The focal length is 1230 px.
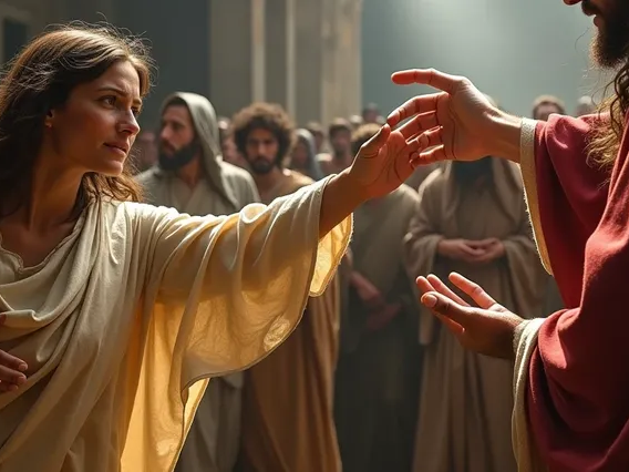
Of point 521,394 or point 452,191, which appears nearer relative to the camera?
point 521,394

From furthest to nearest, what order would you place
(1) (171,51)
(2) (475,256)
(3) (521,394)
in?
(1) (171,51)
(2) (475,256)
(3) (521,394)

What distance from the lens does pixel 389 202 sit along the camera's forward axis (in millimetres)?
8393

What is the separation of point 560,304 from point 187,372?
17.7 ft

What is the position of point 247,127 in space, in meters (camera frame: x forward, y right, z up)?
(8.74, -0.48, 0.77)

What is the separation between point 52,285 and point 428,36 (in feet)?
46.4

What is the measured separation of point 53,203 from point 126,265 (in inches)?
11.8

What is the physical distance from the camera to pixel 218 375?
3385 millimetres

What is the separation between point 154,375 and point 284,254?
21.6 inches

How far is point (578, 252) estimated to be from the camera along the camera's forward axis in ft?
10.4

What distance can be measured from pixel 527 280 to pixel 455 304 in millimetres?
4111

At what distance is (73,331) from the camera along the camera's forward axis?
3195 millimetres

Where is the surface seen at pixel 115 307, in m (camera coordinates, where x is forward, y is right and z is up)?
(3.29, -0.53, -0.19)

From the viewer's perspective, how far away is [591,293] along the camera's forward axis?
267 centimetres

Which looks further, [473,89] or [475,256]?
[475,256]

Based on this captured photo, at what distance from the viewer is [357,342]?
8.54 m

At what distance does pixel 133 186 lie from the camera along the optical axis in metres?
3.67

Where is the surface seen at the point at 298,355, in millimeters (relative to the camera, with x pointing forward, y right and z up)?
(7187, -94, -694)

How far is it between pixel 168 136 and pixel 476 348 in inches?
196

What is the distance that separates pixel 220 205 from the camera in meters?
7.47

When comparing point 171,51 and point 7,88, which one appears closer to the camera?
point 7,88

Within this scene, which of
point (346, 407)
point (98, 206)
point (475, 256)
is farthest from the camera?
point (346, 407)

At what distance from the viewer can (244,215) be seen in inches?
132
